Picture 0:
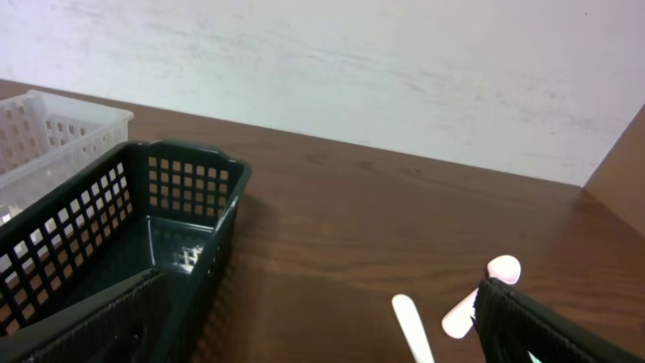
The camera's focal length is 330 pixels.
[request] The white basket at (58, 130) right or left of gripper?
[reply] Left.
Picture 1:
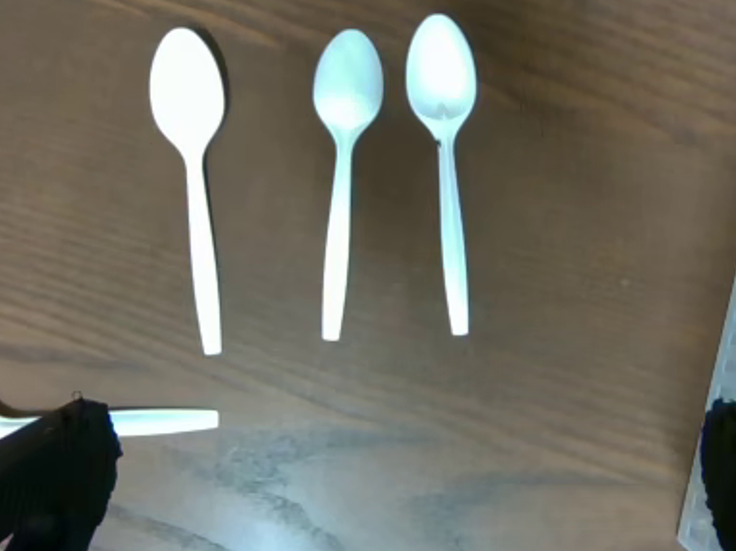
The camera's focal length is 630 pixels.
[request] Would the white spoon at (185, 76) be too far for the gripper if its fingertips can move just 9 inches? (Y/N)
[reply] Y.
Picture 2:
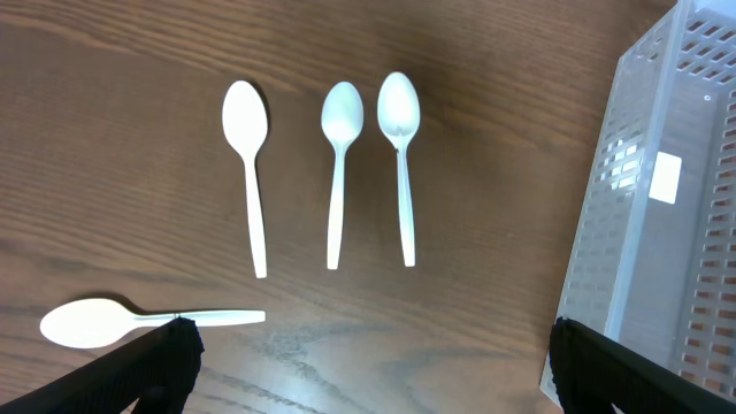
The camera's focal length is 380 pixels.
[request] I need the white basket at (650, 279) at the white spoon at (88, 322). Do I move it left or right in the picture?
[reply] Left.
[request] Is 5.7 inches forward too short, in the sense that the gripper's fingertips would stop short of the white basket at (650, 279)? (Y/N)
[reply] Y.
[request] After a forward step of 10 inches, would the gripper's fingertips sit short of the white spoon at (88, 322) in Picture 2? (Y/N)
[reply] N.
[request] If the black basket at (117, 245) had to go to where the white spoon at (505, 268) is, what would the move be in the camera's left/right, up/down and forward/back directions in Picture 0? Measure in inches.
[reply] 15.9 inches to the right; 1.6 inches down; 2.8 inches forward.
